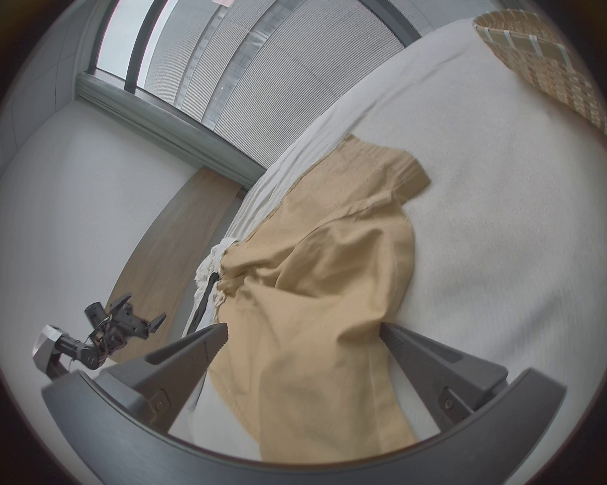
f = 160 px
range to point [236, 296]	34 centimeters
point [381, 275] camera range	10 centimeters
straight-line distance point [235, 292] to point [274, 260]	18 centimeters
point [203, 175] distance to camera	117 centimeters
point [404, 317] depth from viewpoint	9 centimeters
point [340, 144] or point [235, 292] nearer camera	Point [340, 144]
depth to point [274, 260]	23 centimeters
point [236, 296] distance from point [381, 275]	32 centimeters
